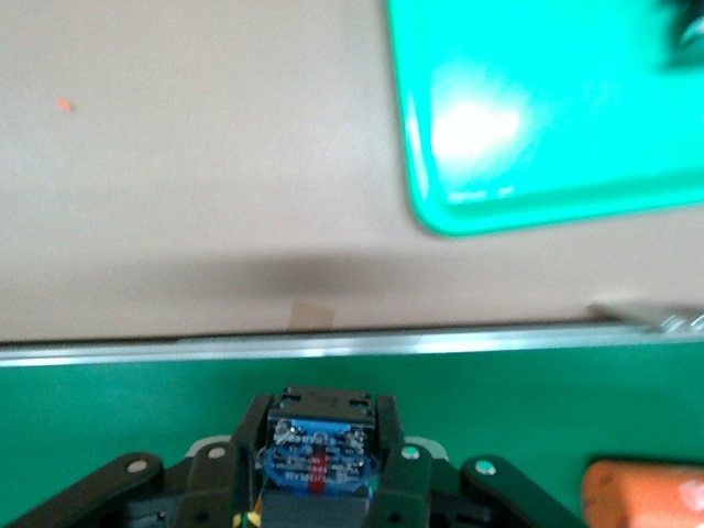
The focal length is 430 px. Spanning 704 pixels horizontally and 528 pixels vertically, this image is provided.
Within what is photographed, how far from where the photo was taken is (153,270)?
0.29 meters

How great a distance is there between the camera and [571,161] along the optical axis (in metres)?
0.27

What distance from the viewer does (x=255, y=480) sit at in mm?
131

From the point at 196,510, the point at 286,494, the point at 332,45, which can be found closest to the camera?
the point at 196,510

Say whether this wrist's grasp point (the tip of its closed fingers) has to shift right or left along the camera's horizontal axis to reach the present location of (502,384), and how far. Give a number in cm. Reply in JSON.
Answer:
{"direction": "right", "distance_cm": 8.8}

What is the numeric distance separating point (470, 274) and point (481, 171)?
0.224 ft

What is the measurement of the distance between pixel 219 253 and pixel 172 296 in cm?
4.6

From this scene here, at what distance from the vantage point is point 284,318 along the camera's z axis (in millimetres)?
293

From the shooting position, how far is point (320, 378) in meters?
0.22

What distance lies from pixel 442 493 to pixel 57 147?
0.31 metres

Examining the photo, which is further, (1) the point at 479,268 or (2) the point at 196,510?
(1) the point at 479,268

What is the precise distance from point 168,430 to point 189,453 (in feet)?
0.07

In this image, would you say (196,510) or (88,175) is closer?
(196,510)

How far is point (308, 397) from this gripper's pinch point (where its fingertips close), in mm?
23

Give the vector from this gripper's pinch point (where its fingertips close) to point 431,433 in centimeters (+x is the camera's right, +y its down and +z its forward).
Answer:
(5.2, 3.0, 6.3)

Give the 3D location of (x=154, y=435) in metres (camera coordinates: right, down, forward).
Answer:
(-0.109, 0.092, 0.230)

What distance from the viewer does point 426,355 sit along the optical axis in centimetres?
22.1

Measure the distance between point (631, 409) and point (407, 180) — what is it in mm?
175

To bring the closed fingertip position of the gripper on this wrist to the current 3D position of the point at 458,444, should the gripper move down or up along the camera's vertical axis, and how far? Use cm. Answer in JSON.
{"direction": "down", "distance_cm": 3.7}

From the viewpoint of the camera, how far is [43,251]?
11.39 inches

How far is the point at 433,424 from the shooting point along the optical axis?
0.23 m

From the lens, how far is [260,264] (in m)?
0.29

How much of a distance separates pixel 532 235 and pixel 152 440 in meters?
0.26

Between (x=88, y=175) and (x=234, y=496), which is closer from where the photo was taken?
(x=234, y=496)

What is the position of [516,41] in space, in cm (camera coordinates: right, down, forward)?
(10.1, -14.0, 26.3)

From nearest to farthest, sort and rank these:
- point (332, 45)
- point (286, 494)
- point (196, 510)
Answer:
1. point (196, 510)
2. point (286, 494)
3. point (332, 45)

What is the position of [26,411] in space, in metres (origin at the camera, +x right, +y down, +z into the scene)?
(-0.178, 0.080, 0.229)
